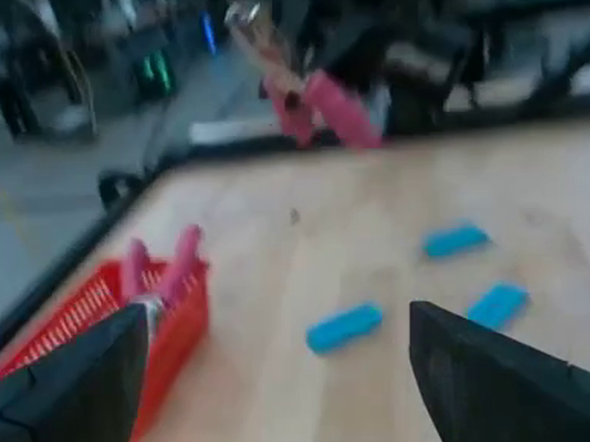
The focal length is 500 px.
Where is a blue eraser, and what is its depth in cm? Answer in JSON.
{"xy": [353, 325], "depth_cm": 36.4}
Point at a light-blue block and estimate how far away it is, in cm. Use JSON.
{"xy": [448, 242], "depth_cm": 42.3}
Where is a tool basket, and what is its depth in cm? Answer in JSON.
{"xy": [95, 302], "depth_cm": 42.0}
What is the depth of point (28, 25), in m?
4.30
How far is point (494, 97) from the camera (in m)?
0.64
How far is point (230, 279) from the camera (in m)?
0.47
